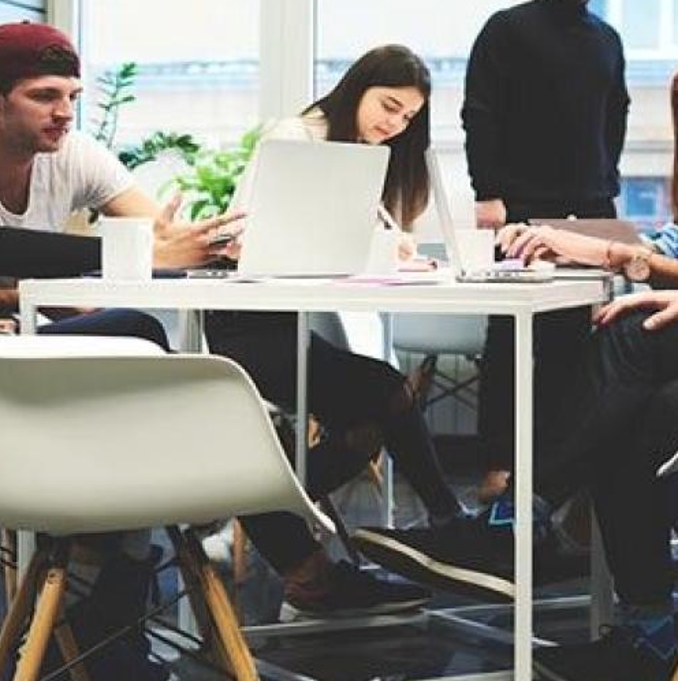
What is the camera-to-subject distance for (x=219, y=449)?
9.63ft

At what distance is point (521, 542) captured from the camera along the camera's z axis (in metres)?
3.32

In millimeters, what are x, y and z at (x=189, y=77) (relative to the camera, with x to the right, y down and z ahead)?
(-595, -1046, 9635)

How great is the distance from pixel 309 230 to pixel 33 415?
104 centimetres

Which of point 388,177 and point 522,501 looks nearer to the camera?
point 522,501

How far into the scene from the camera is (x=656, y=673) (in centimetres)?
410

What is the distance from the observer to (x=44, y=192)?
204 inches

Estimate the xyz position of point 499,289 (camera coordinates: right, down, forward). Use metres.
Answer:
(0.22, -0.07, 3.33)

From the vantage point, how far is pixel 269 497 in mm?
3013

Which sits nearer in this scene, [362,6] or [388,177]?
[388,177]

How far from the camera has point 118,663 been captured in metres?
4.22

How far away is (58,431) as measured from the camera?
2.86 metres

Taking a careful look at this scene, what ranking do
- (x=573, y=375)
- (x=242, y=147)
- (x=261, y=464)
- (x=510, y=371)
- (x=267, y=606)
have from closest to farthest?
(x=261, y=464)
(x=573, y=375)
(x=267, y=606)
(x=510, y=371)
(x=242, y=147)

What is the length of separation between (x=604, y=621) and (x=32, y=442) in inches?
75.2

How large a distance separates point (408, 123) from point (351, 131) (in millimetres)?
158

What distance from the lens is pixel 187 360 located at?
2859mm

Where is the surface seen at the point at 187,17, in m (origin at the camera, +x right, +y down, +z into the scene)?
(-0.60, -1.29, 9.68)

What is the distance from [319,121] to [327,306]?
2.28 meters

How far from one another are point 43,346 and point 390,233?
4.47ft

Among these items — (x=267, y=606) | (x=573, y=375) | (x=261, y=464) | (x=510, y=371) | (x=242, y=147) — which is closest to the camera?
(x=261, y=464)

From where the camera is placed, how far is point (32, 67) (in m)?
4.96

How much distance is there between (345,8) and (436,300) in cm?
615

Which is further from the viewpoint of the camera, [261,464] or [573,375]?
[573,375]
